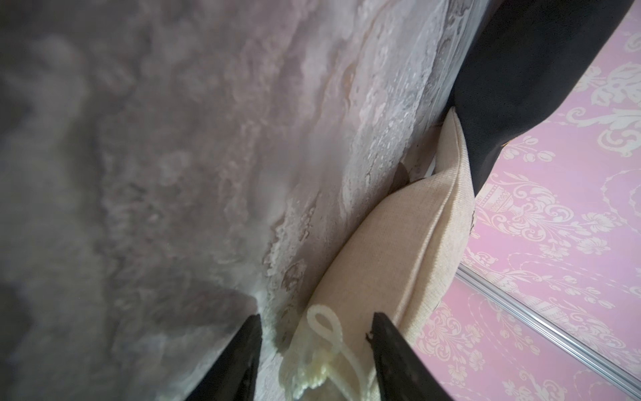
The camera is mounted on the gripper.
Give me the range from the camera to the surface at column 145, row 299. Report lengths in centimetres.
approximately 5.3 centimeters

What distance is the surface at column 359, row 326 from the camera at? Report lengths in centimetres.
approximately 10.7 centimeters

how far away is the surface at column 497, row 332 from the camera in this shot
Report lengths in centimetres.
approximately 68.5 centimeters

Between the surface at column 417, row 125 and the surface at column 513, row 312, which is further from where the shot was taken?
the surface at column 513, row 312

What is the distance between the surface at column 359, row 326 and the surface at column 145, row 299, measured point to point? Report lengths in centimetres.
approximately 8.8 centimeters

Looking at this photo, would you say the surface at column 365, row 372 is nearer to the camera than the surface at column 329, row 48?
no

